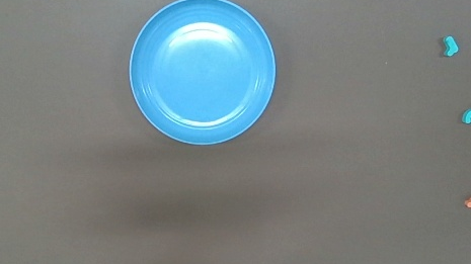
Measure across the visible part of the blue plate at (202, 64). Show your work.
Physical span ≈ 19.6 cm
Edges: (130, 70), (275, 70)
Span in the image = 275 − 130 = 145 px
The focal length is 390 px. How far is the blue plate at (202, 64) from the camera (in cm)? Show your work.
Depth = focal length × physical span ÷ span in the image = 390 × 19.6 ÷ 145 = 52.7 cm
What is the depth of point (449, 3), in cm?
52.8
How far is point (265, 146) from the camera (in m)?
0.581
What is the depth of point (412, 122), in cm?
57.2
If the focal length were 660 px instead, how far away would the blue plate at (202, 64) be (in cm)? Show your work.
Depth = focal length × physical span ÷ span in the image = 660 × 19.6 ÷ 145 = 89.2 cm
